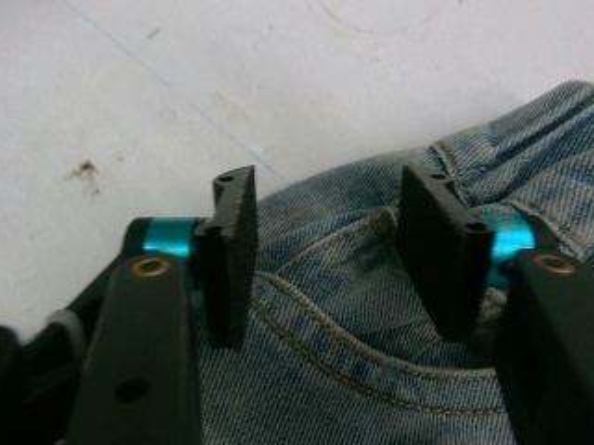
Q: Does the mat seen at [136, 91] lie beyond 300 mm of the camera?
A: no
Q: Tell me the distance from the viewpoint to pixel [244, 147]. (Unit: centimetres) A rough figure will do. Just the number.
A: 13
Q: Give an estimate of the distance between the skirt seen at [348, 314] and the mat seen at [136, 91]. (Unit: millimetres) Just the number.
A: 104
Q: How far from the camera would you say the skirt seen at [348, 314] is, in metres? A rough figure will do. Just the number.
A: 0.10
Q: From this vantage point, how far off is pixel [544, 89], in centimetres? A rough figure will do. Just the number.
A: 13
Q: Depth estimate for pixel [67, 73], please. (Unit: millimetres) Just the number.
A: 142
